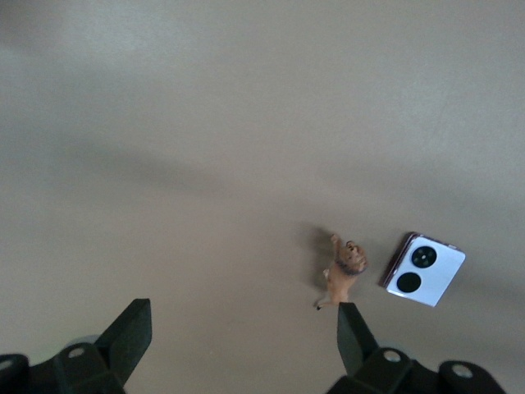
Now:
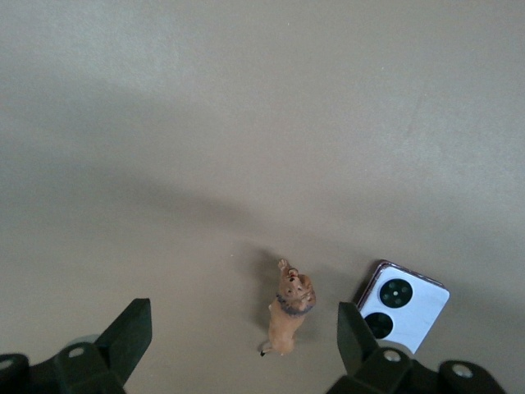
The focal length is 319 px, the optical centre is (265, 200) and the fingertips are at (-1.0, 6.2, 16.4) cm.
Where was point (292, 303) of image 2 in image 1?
[353, 266]
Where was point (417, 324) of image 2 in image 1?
[440, 280]
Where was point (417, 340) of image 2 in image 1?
[440, 292]
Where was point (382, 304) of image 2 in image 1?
[413, 265]
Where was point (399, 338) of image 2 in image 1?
[425, 291]
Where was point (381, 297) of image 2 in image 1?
[412, 260]
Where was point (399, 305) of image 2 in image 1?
[426, 266]
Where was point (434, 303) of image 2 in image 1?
[453, 263]
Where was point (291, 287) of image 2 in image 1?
[351, 255]
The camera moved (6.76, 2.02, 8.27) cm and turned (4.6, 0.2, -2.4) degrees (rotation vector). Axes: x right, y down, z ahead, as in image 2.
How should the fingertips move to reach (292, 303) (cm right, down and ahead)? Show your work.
In image 1: (353, 266)
Lens distortion: small
Corrected for the turn = (353, 266) rotated by (-4.6, -0.2, 2.4) degrees = (350, 297)
Shift in x = 350 − 292 = 58 px
Pixels from centre = 350 − 265 = 85 px
Depth = (focal length × move right − pixels from centre × move ahead) ÷ shift = (319 × 6.76 − 85 × 8.27) ÷ 58 = (2156.44 − 702.95) ÷ 58 = 1453.49 ÷ 58 = 25.1 cm
Right of the camera = (x − centre x) × depth ÷ focal length = (292 − 265) × 25.1 ÷ 319 = 2.1 cm
Down from the camera = (y − centre y) × depth ÷ focal length = (303 − 200) × 25.1 ÷ 319 = 8.1 cm
Offset = (right, down, depth) − fingertips = (2.1, 8.1, 25.1) − (-1.0, 6.2, 16.4) = (3.1, 1.9, 8.7) cm
Between the fingers? no
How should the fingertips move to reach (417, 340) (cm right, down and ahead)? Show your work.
In image 1: (440, 292)
Lens distortion: small
Corrected for the turn = (440, 292) rotated by (-4.6, -0.2, 2.4) degrees = (439, 328)
Shift in x = 439 − 417 = 22 px
Pixels from centre = 439 − 265 = 174 px
Depth = (focal length × move right − pixels from centre × move ahead) ÷ shift = (319 × 6.76 − 174 × 8.27) ÷ 22 = (2156.44 − 1438.98) ÷ 22 = 717.46 ÷ 22 = 32.6 cm
Right of the camera ≈ 15.9 cm
Down from the camera ≈ 14.5 cm
Offset = (right, down, depth) − fingertips = (15.9, 14.5, 32.6) − (-1.0, 6.2, 16.4) = (16.9, 8.3, 16.2) cm
Between the fingers? no
